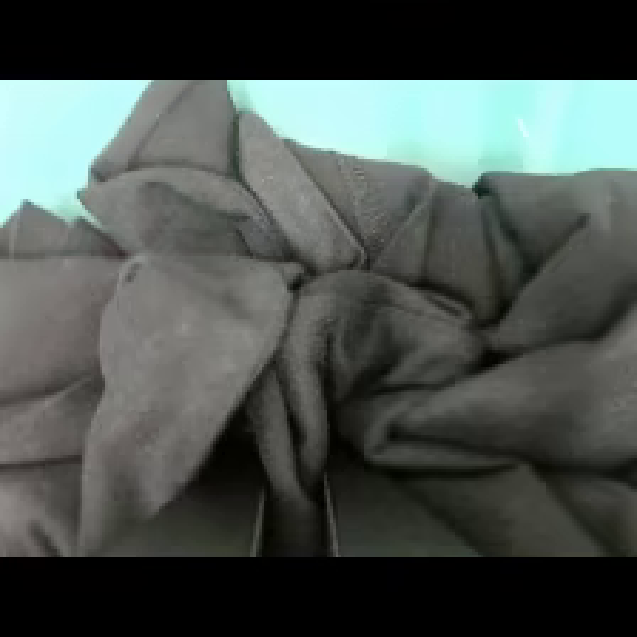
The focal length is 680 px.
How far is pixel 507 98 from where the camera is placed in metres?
0.13
